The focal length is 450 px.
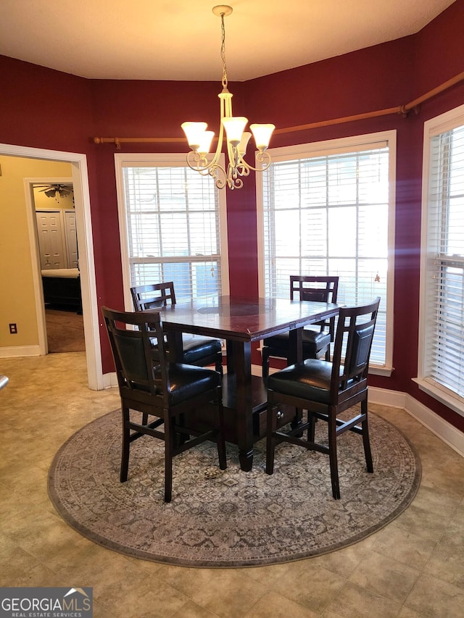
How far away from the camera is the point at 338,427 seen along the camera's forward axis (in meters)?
2.50

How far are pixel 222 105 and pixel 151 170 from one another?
4.77 ft

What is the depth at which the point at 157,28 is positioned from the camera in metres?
3.05

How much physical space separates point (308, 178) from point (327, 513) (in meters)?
2.70

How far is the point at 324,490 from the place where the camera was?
96.5 inches

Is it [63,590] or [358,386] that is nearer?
[63,590]

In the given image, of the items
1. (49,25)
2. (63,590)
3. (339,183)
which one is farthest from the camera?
(339,183)

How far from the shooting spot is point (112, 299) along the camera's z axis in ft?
14.0

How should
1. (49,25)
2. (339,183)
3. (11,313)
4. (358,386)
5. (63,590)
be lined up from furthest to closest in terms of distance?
(11,313) > (339,183) > (49,25) > (358,386) > (63,590)

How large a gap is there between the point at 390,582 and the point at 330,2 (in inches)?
121

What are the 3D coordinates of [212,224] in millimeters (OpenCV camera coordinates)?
(-181, -791, 4277)

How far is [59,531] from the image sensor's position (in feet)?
7.17

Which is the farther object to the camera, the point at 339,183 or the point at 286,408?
the point at 339,183

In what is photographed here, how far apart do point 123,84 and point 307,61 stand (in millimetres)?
1596

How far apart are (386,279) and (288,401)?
5.22 feet

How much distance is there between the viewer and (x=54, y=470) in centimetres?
278

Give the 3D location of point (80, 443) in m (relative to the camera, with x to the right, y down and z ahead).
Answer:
(-1.04, 0.93, 3.13)

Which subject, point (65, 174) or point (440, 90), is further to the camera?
point (65, 174)

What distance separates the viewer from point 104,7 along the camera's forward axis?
2.74m

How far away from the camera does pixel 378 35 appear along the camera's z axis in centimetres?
322

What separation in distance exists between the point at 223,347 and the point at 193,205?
1.40 meters

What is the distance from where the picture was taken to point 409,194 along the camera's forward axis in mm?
3352

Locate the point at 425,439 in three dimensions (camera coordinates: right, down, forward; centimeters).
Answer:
(128, 87, 302)
